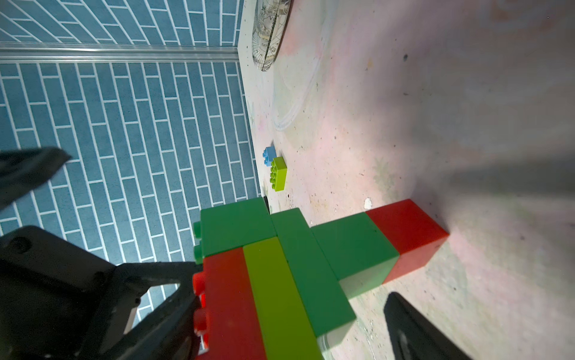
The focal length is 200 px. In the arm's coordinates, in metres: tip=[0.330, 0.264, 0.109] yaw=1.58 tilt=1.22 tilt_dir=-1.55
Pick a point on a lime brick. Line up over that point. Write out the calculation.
Lime brick: at (288, 335)
Going straight down, the gripper lands at: (367, 274)
Gap right in the picture: about 0.017 m, after correcting for the viewing angle (in raw pixels, the point is left of the landing spot)
Gap up in the picture: about 0.008 m, after correcting for the viewing angle (in raw pixels, the point is below the landing spot)
Picture right, in the arm's axes = (cos(yaw), sin(yaw)) = (cos(1.58), sin(1.58)) = (-0.009, 1.000)
Picture up, in the arm's axes = (-sin(yaw), cos(yaw)) = (-1.000, -0.009)
Move = gap right * picture right + gap up * picture up = 0.017 * (-0.009, 1.000) + 0.008 * (-1.000, -0.009) = (-0.008, 0.017) m
New position = tip + move = (0.330, 0.264) + (-0.008, 0.017) = (0.322, 0.281) m
Distance to move = sqrt((-0.008)^2 + 0.017^2) = 0.019 m
Lined up before the move (within 0.02 m)? 0.019 < 0.02, so yes
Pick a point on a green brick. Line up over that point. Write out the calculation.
Green brick: at (236, 224)
Going straight down, the gripper lands at: (367, 274)
Gap right in the picture: about -0.034 m
Gap up in the picture: about 0.021 m
Picture right, in the arm's axes = (cos(yaw), sin(yaw)) = (cos(1.58), sin(1.58)) = (-0.009, 1.000)
Picture up, in the arm's axes = (-sin(yaw), cos(yaw)) = (-1.000, -0.009)
Move = gap right * picture right + gap up * picture up = -0.034 * (-0.009, 1.000) + 0.021 * (-1.000, -0.009) = (-0.021, -0.034) m
New position = tip + move = (0.330, 0.264) + (-0.021, -0.034) = (0.309, 0.230) m
Distance to move = sqrt((-0.021)^2 + (-0.034)^2) = 0.040 m
Lined up before the move (within 0.02 m)? 0.040 >= 0.02, so no
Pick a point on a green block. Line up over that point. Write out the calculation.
Green block: at (362, 256)
Going straight down, the gripper lands at: (367, 274)
Gap right in the picture: about -0.003 m
Gap up in the picture: about 0.010 m
Picture right, in the arm's axes = (cos(yaw), sin(yaw)) = (cos(1.58), sin(1.58)) = (-0.009, 1.000)
Picture up, in the arm's axes = (-sin(yaw), cos(yaw)) = (-1.000, -0.009)
Move = gap right * picture right + gap up * picture up = -0.003 * (-0.009, 1.000) + 0.010 * (-1.000, -0.009) = (-0.010, -0.003) m
New position = tip + move = (0.330, 0.264) + (-0.010, -0.003) = (0.320, 0.261) m
Distance to move = sqrt((-0.010)^2 + (-0.003)^2) = 0.010 m
Lined up before the move (within 0.02 m)? 0.010 < 0.02, so yes
